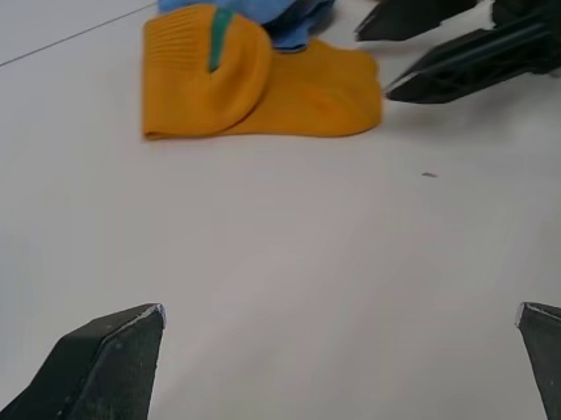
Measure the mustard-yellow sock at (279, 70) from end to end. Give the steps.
Real span ≈ 13.4 cm
Edge pixels: (144, 72), (376, 69)
Span in pixels = √((376 - 144)² + (72 - 69)²) = 232 px
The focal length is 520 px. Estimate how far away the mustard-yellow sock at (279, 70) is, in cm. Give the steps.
Distance from the camera = focal length · real span / span in pixels = 520 · 13.4 / 232 = 30.0 cm
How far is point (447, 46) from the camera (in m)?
0.250
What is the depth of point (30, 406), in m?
0.063
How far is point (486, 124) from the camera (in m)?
0.289
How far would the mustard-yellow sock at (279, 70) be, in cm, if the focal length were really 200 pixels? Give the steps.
Distance from the camera = focal length · real span / span in pixels = 200 · 13.4 / 232 = 11.6 cm
